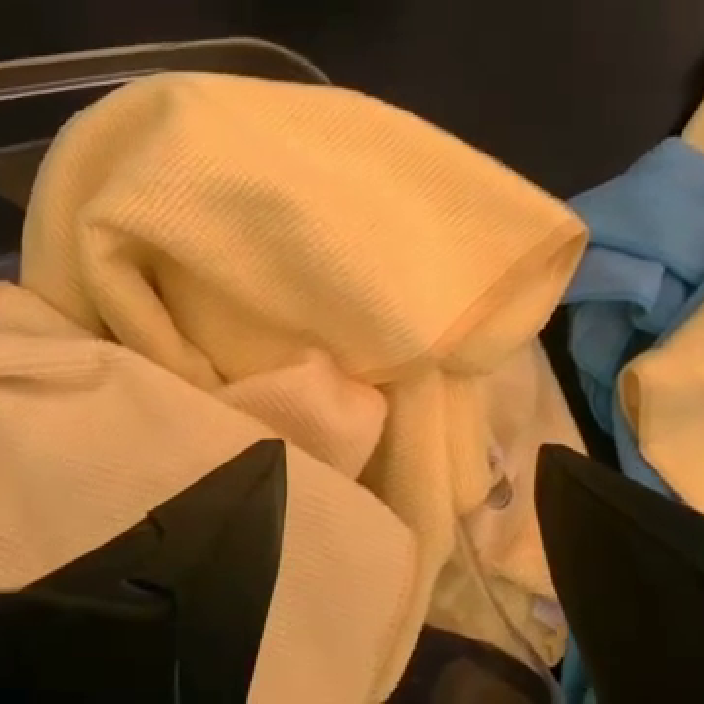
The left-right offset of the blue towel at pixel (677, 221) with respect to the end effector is 15 cm right.
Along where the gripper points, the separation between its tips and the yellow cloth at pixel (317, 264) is 8 cm.
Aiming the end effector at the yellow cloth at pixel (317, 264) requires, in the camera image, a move up.
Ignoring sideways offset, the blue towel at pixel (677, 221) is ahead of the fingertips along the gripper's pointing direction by 22 cm.
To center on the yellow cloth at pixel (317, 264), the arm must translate left.
